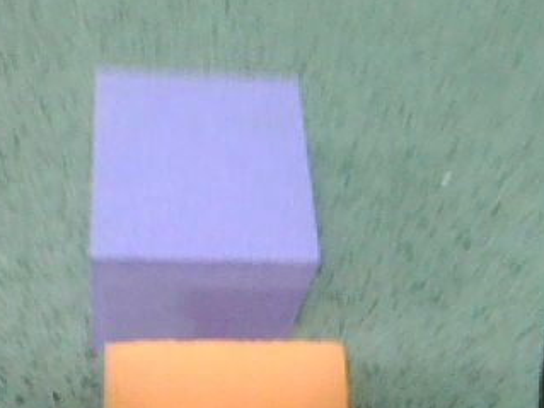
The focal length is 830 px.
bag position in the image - not in this picture
camera-to-surface at column 405, row 17 distance - 36 cm
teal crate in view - no
pixel of the purple cube - column 200, row 202
